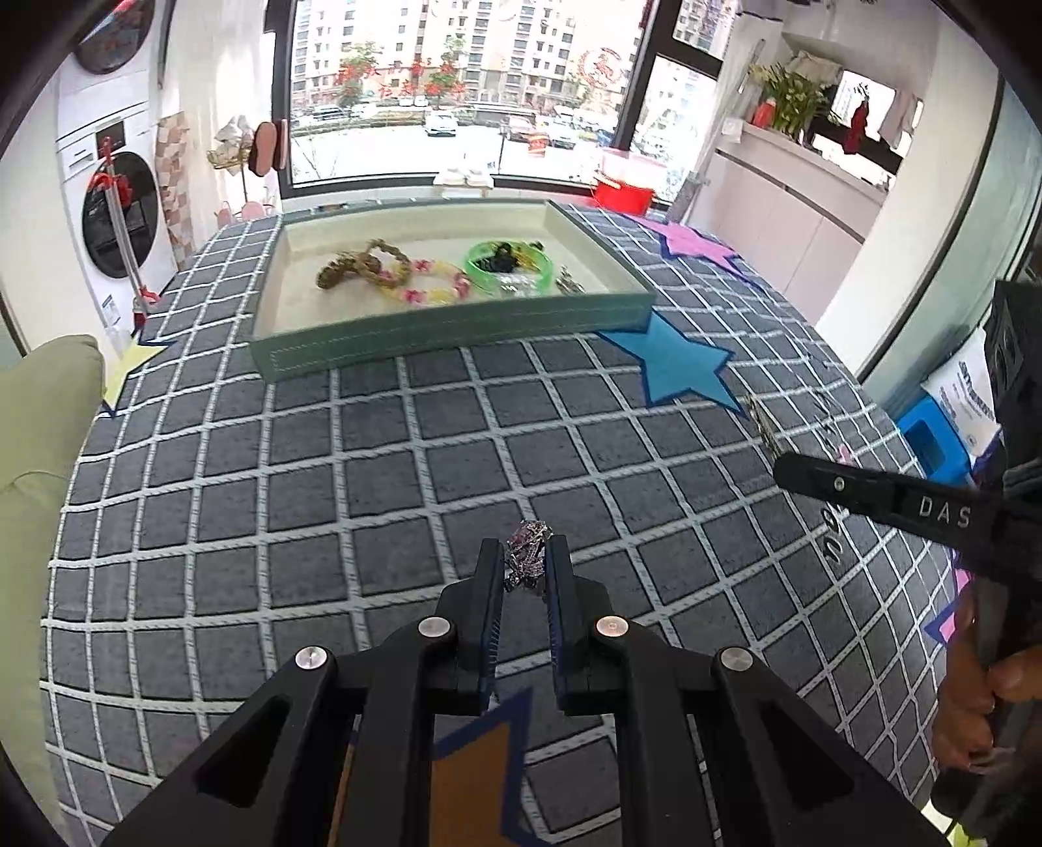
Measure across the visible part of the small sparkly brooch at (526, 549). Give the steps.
True size ≈ 2.3 cm
Edge pixels: (520, 587), (532, 521)
Apparent size = √((532 - 520)² + (587 - 521)²) = 67 px
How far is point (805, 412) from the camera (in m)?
0.289
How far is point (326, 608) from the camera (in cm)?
14.4
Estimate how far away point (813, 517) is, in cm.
21.7
